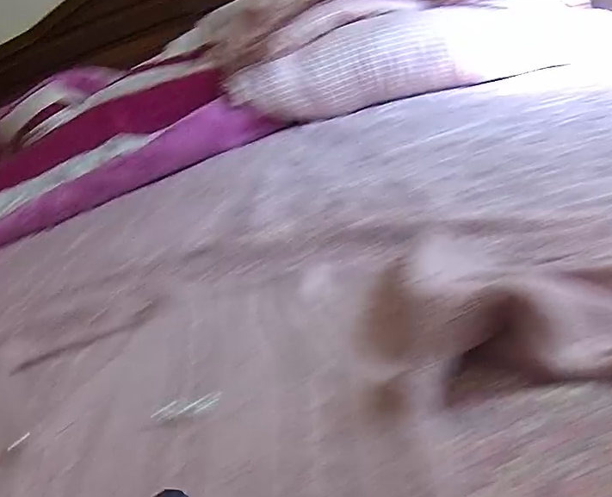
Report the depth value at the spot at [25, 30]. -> about 2122mm
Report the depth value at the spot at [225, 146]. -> about 1272mm
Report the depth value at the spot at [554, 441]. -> about 208mm
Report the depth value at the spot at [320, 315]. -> about 371mm
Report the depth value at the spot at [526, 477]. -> about 195mm
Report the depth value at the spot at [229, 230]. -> about 639mm
